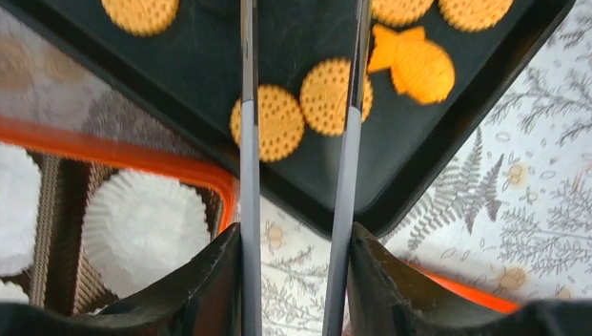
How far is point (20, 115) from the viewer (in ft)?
0.913

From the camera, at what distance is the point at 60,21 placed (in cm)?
26.4

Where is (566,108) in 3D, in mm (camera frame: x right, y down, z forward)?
(190, -42, 287)

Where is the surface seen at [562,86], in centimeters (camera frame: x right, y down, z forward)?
(18.5, -5.7, 28.5)

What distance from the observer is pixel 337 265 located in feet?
0.431

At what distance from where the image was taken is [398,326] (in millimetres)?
66

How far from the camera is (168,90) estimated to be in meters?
0.277

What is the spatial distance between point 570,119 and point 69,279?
365mm

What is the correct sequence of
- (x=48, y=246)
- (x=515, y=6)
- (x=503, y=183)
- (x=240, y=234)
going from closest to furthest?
(x=240, y=234), (x=48, y=246), (x=515, y=6), (x=503, y=183)

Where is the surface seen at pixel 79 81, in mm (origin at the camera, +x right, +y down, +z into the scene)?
(-144, -57, 276)

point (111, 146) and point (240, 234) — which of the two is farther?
point (111, 146)

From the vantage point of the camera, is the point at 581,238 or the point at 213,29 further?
the point at 581,238

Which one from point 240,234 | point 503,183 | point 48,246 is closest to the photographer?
point 240,234

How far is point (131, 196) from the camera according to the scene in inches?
11.02

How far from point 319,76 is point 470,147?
119 millimetres

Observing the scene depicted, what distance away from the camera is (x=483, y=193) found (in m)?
0.296

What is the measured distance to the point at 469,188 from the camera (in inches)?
11.62

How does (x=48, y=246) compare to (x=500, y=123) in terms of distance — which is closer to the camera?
(x=48, y=246)

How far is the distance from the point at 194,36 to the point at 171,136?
2.70 inches

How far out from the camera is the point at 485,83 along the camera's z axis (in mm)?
271

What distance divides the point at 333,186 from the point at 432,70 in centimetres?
10.0

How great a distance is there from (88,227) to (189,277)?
0.687 feet
